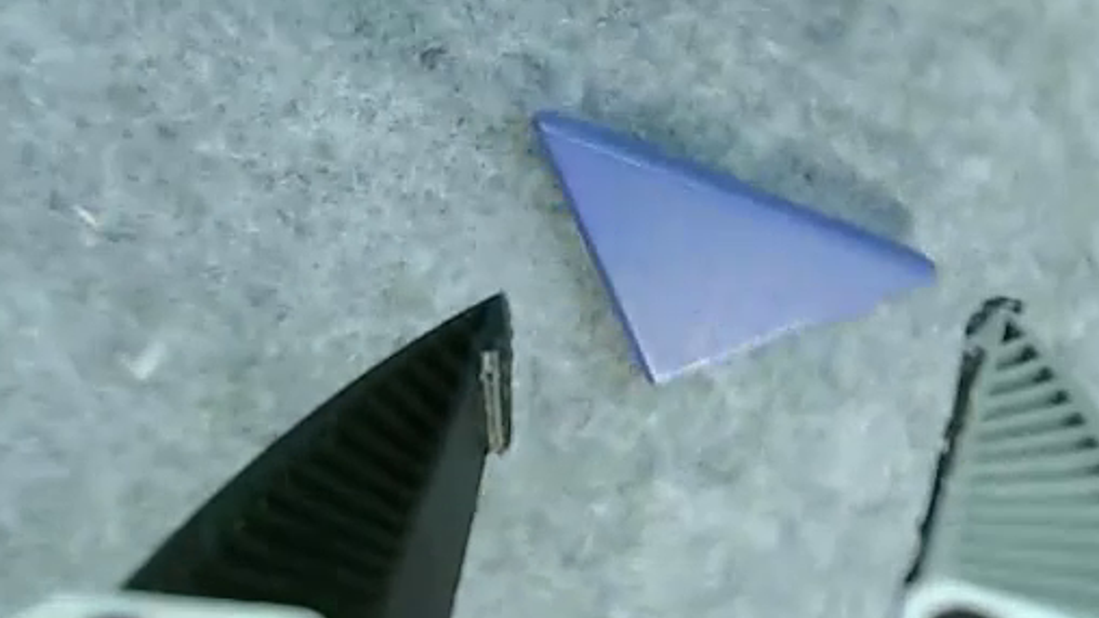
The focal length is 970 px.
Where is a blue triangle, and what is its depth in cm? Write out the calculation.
Location: (714, 269)
Opposite edges: (661, 381), (740, 182)
Span in the image = √((740 − 661)² + (381 − 182)²) = 214 px
Real span ≈ 3.4 cm
Distance = focal length × real span ÷ span in the image = 970 × 3.4 ÷ 214 = 15.4 cm
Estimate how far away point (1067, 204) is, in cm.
15.6
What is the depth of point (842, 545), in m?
0.175
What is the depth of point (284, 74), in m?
0.147
